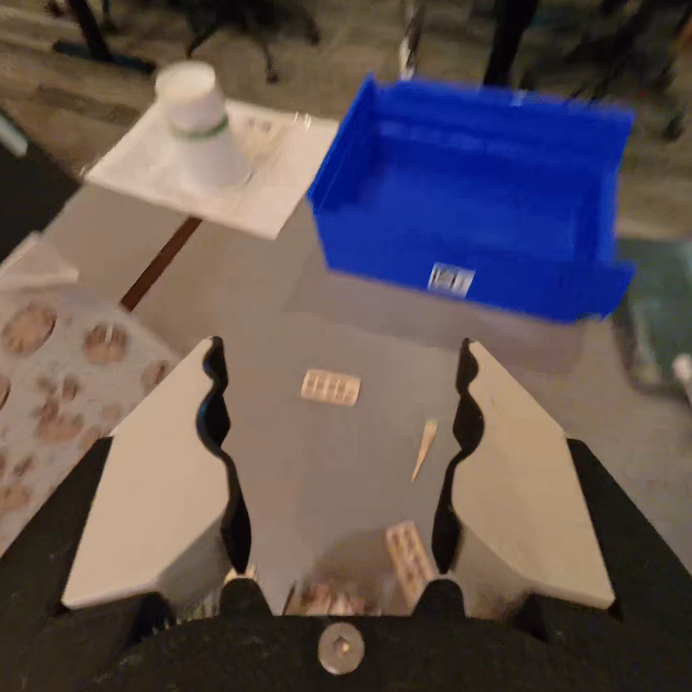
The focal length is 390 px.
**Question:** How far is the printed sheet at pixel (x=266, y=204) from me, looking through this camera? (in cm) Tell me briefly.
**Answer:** Close to 50.7 centimetres.

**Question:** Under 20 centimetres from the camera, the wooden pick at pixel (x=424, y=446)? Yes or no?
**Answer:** No.

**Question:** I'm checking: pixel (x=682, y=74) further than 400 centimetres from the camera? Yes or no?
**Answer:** No.

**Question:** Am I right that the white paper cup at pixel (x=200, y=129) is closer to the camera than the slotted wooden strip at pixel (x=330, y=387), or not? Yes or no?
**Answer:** No.

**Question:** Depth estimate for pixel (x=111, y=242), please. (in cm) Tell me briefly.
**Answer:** Approximately 47.8 centimetres.

